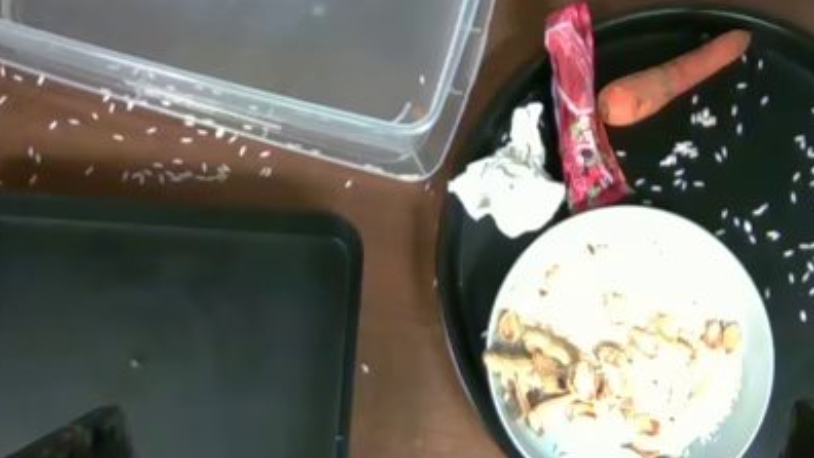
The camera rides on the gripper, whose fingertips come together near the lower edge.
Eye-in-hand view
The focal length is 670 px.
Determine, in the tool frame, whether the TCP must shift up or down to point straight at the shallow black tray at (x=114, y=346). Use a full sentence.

In the end effector's frame, pointing straight at the shallow black tray at (x=114, y=346) requires the gripper to move down.

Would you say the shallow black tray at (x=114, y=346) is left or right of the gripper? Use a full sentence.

Horizontally, the shallow black tray at (x=114, y=346) is offset from the gripper to the left.

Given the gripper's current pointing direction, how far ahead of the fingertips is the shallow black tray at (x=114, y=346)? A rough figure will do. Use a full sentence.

Along the tool axis, the shallow black tray at (x=114, y=346) sits beyond the tool tip by 25 centimeters.

